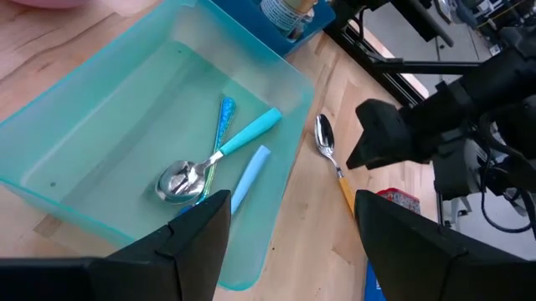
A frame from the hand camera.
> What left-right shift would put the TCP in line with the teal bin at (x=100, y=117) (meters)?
0.17 meters left
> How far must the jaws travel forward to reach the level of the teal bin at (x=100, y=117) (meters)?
0.15 meters
